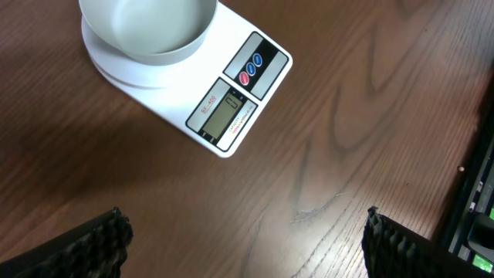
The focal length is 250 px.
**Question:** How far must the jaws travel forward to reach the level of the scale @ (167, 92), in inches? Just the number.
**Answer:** 7.6

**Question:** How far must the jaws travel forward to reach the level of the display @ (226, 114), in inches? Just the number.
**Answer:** 7.6

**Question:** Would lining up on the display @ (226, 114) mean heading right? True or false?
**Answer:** False

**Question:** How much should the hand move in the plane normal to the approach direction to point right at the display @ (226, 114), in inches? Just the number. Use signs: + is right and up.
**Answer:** [-1.0, -1.1]

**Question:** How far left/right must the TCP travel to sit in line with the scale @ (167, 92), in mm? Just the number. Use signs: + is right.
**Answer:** -88

